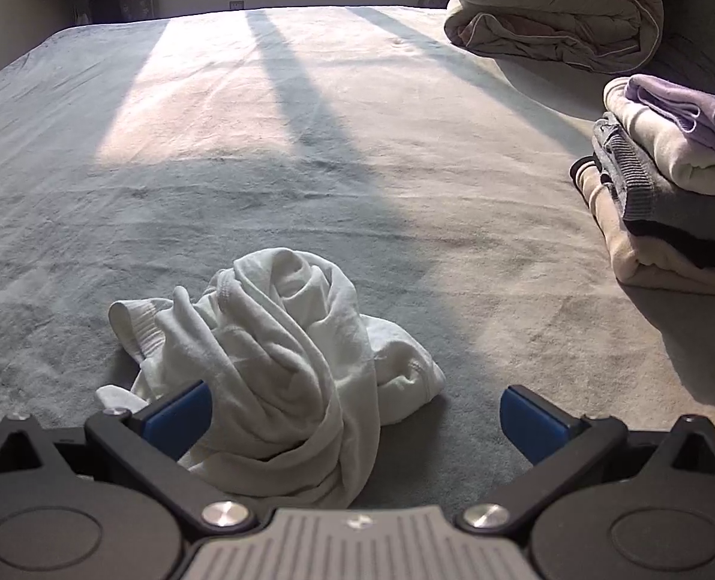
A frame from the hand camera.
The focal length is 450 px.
Depth-wise, the grey bed at pixel [174, 193] exceeds the point at [336, 434] by 8.0 in.
The camera sees the point at [480, 135] at a depth of 19.4 in.
Between the point at [377, 51] and the point at [442, 380], the more distant from the lens is the point at [377, 51].
From the lens, the crumpled white garment at pixel [288, 366] is about 7.5 in away.
Between the point at [688, 135] and the point at [8, 111], the object deeper in the scene is the point at [8, 111].
From the viewpoint of this photo, the point at [654, 6] is 25.2 in away.
